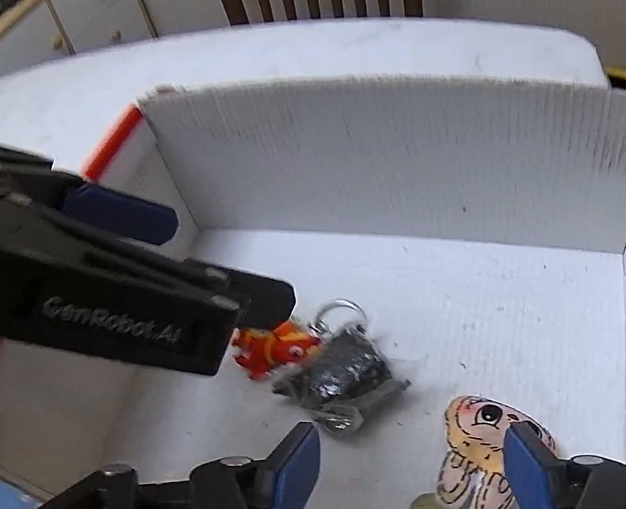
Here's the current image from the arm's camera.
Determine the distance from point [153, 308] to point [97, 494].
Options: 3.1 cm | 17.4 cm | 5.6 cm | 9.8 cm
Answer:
5.6 cm
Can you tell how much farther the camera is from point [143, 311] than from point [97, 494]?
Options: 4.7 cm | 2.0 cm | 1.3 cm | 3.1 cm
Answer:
4.7 cm
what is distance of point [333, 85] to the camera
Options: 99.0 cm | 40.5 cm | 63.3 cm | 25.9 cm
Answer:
25.9 cm
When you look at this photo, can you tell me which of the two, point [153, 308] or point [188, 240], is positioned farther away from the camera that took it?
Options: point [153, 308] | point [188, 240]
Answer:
point [188, 240]
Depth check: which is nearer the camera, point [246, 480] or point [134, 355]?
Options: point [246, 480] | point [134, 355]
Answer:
point [246, 480]
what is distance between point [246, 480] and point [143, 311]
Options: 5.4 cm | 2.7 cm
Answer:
5.4 cm
